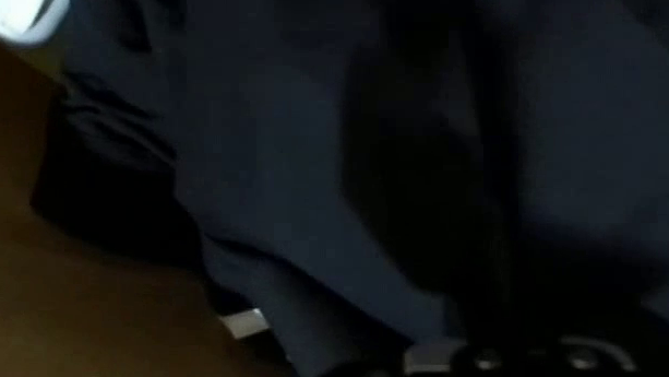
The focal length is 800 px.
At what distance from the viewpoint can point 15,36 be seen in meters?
0.334

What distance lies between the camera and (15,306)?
0.253 metres

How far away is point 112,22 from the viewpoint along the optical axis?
282 millimetres

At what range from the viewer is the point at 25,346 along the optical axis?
241 millimetres

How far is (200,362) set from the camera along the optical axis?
0.273m

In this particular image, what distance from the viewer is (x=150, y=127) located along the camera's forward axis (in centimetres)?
29.3
